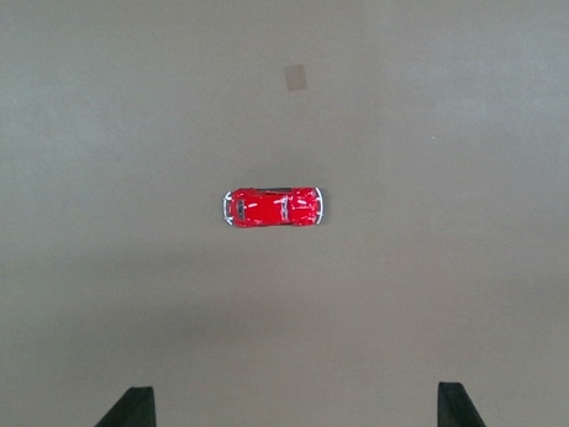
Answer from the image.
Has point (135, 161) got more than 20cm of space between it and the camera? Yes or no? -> yes
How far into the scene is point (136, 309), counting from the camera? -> about 62.1cm
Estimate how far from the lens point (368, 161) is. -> about 56.5cm
